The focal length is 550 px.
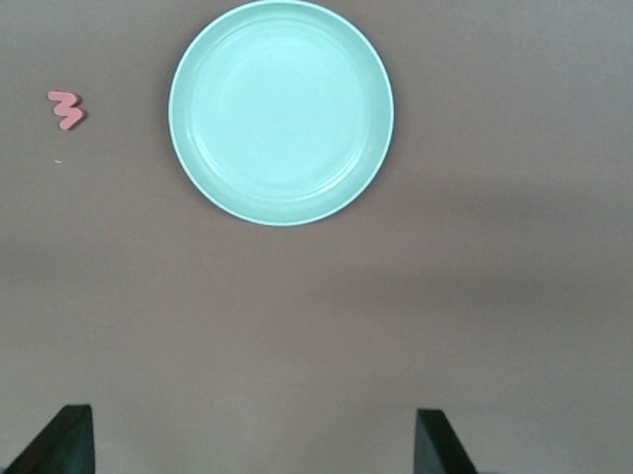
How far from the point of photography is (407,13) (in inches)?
18.82

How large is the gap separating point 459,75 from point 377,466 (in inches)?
17.15

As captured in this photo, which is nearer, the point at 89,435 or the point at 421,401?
the point at 89,435

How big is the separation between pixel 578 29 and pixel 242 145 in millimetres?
318

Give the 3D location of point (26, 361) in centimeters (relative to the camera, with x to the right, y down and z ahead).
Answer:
(-31.0, 13.3, 57.4)

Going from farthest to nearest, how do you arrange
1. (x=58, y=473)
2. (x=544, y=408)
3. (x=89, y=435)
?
(x=544, y=408)
(x=89, y=435)
(x=58, y=473)

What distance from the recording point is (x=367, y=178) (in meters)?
0.500

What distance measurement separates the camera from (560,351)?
23.40 inches

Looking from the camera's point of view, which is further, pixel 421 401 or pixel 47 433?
pixel 421 401

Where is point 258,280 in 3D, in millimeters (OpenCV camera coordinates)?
(-59, 44, 555)

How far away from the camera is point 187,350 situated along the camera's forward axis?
0.578m

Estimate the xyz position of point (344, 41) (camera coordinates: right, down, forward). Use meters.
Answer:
(0.024, -0.169, 0.469)

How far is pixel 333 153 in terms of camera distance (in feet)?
1.677

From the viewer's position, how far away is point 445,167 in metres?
0.525

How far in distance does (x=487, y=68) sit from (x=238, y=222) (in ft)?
0.893

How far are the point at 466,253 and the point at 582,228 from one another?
0.383 feet

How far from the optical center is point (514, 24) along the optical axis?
1.592ft

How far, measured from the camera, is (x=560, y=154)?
526mm

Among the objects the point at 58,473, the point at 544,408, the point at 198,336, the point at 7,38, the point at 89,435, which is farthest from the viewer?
the point at 544,408

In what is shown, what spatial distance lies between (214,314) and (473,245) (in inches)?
10.69

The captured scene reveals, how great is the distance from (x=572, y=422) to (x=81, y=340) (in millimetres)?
545

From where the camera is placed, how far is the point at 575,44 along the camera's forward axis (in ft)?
1.619

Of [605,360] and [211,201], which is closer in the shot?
[211,201]
